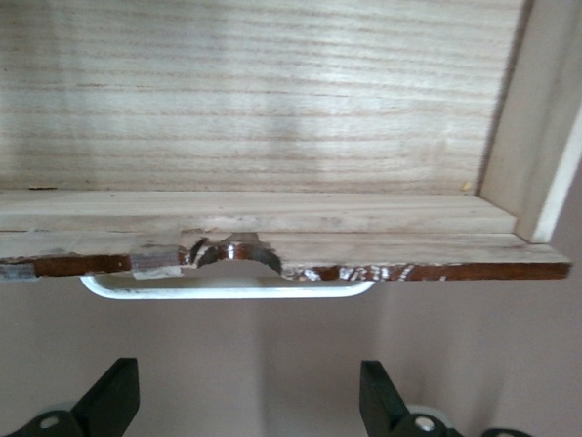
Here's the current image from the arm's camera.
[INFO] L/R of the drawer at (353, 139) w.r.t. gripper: Right
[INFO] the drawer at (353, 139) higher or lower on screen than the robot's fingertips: Higher
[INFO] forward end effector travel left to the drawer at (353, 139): 2.4 in
